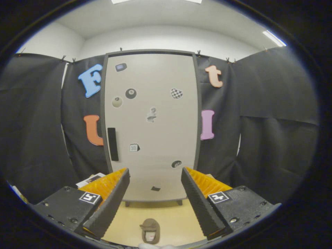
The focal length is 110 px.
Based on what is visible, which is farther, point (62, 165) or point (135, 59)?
point (62, 165)

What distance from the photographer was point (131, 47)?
0.884m

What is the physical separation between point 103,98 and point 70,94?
83.1cm

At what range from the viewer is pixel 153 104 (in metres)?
0.403

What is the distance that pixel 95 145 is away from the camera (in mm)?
838

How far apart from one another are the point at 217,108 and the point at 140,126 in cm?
88.6

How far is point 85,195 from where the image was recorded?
5.5 centimetres

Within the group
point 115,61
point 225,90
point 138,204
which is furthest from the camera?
point 225,90

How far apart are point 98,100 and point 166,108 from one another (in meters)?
0.750

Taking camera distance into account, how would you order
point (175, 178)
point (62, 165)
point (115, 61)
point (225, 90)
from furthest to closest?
point (225, 90) > point (62, 165) > point (175, 178) > point (115, 61)

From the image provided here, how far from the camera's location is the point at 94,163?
835 millimetres

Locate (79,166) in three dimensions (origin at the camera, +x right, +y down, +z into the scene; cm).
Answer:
(-86.6, 48.7, 82.3)

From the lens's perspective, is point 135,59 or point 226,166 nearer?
point 135,59

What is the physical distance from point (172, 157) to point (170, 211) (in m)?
0.440

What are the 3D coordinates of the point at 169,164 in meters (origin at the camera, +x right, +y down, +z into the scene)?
(0.015, 0.188, 0.440)

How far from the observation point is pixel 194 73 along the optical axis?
0.415 m

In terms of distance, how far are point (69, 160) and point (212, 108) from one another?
1.550m

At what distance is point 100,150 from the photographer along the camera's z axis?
0.843m

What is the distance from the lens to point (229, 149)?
1096 millimetres

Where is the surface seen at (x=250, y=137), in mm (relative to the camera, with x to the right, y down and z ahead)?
(872, 137, 920)

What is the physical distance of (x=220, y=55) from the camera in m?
1.013

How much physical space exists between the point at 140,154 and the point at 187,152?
0.626 ft

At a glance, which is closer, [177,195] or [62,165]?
[177,195]
